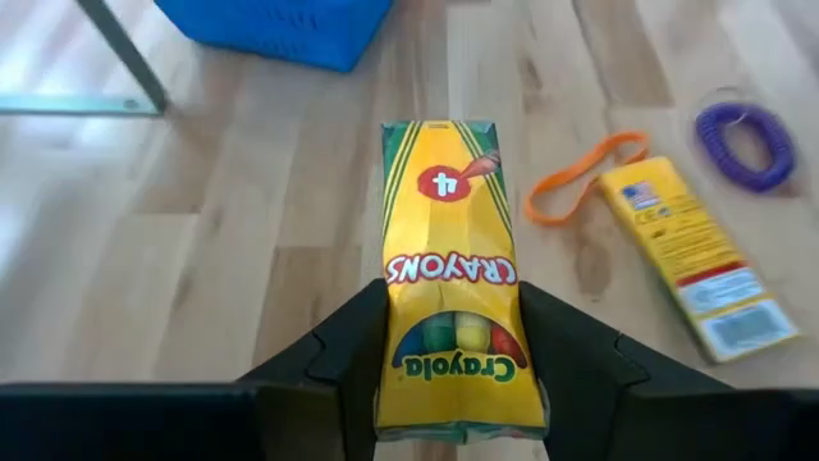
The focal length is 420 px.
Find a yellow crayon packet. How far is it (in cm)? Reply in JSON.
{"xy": [740, 322], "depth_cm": 16.8}
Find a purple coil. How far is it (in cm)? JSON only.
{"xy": [723, 114], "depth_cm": 22.9}
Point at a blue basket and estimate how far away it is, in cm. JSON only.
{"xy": [316, 32], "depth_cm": 23.6}
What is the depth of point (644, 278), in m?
0.192
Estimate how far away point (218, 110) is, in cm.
25.8
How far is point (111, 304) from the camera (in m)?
0.198
